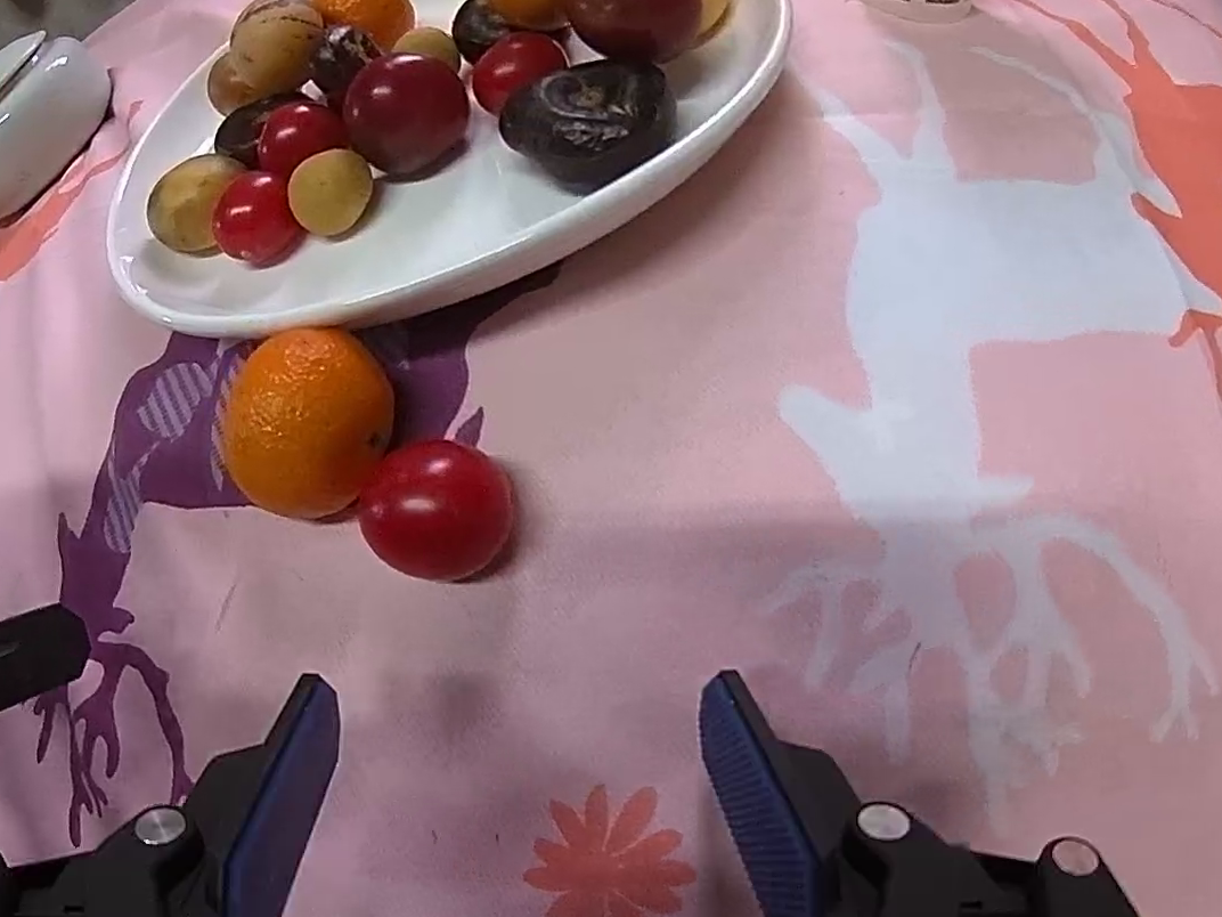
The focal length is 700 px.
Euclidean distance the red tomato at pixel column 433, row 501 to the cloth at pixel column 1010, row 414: 13 cm
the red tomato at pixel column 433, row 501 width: 3 cm
